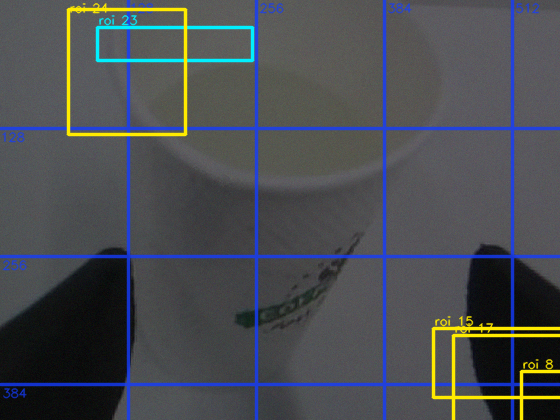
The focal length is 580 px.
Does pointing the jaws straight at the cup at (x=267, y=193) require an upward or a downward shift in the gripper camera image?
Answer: Up.
